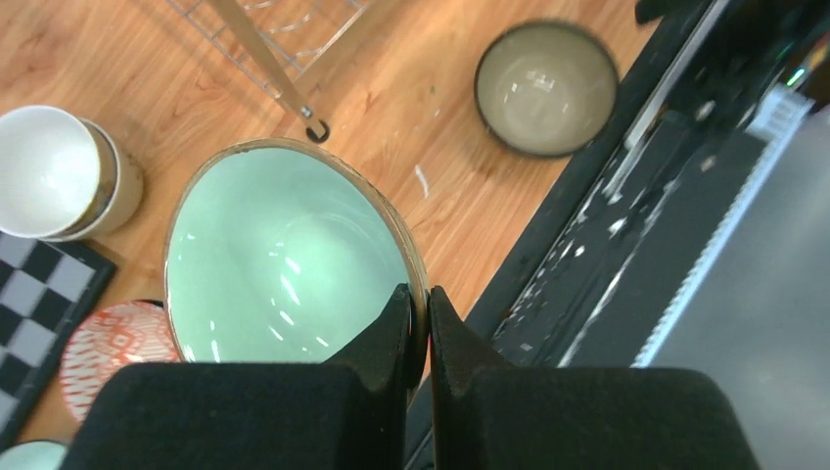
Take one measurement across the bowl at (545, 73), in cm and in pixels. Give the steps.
Physical size ≈ 12.0 cm
Opposite edges: (476, 75), (615, 100)
Size in pixels = sqrt((615 - 476)^2 + (100 - 75)^2) = 141 px
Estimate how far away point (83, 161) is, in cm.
40.8
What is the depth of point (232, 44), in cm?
45.4
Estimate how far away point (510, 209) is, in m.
0.41
